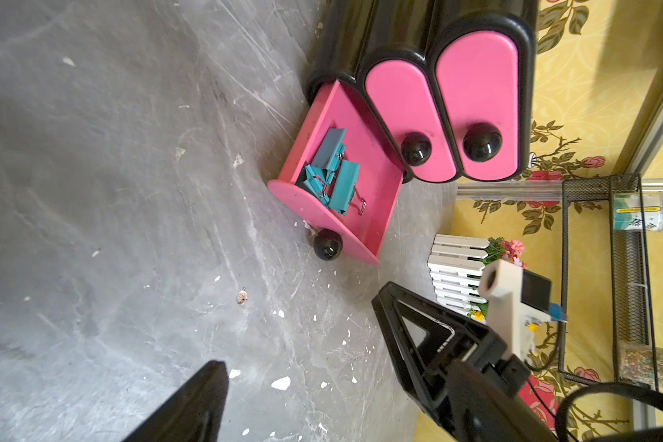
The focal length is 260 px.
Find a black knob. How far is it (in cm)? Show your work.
Position in the image: (481, 144)
Edge pixels: (482, 123), (482, 161)
Span in pixels = 161 − 123 = 38 px
Physical span ≈ 2.9 cm
Depth = focal length × physical span ÷ span in pixels = 260 × 2.9 ÷ 38 = 19.8 cm
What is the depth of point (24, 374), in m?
0.124
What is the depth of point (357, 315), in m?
0.375
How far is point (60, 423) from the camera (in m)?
0.135
